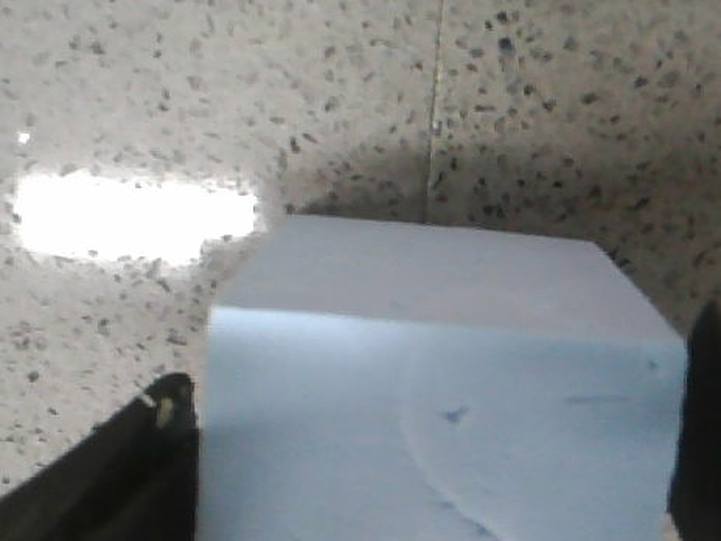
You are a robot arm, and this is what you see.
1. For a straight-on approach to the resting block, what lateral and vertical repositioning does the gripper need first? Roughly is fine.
Slide 0 millimetres right and 15 millimetres up.
